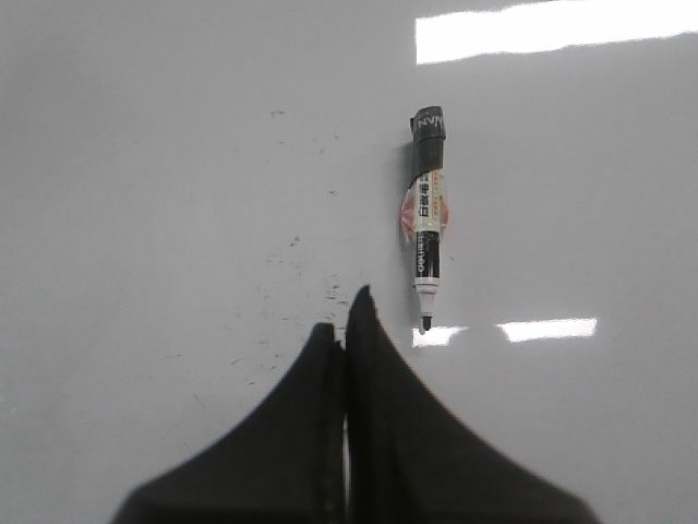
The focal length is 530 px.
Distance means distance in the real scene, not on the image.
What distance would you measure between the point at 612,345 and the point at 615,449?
2.29 inches

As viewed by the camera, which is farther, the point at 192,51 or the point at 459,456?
the point at 192,51

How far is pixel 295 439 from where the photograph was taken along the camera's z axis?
73mm

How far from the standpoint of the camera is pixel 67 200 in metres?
0.36

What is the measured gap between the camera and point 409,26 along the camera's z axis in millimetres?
379

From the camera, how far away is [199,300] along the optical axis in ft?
1.12

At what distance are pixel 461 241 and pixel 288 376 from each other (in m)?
0.26

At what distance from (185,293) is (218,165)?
8.8cm

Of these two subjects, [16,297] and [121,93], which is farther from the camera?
[121,93]

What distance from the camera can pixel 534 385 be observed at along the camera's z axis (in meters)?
0.32

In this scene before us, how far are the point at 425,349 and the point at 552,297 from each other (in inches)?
3.31

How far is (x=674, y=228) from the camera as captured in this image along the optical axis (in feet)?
1.10

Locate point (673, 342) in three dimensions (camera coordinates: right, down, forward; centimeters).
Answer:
(19.2, 6.2, 31.9)

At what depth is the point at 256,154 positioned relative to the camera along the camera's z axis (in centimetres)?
36.2

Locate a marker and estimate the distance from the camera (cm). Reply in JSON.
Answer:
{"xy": [425, 218], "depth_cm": 31.9}

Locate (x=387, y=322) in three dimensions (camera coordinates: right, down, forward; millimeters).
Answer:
(23, 53, 331)

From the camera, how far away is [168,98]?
37.7 centimetres

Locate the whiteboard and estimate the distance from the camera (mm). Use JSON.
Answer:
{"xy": [165, 218], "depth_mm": 355}

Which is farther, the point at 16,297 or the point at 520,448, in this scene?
the point at 16,297
